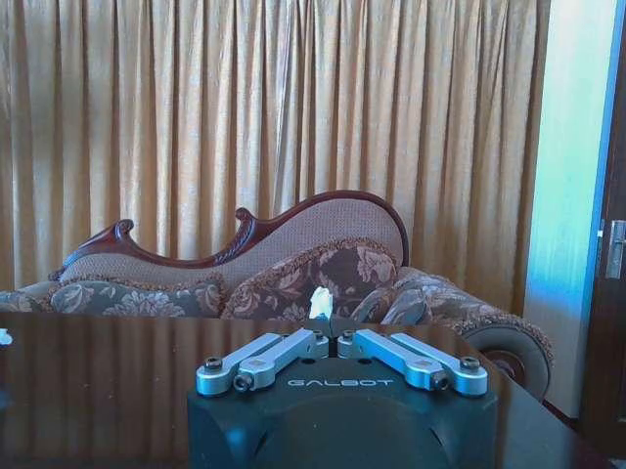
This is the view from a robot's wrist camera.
[request] Hey, which is nearer the camera, pixel (493, 98) or pixel (158, 349)? Answer in a sentence.
[reply] Pixel (158, 349) is closest.
[request] Of the two, pixel (45, 392) and pixel (156, 342), which one is farther back? Answer in a sentence.
[reply] Pixel (156, 342) is deeper.
[request] How far off is pixel (70, 148) from whoever took this picture? Answer in cm. Tell me briefly.
[reply] About 227.8 cm.
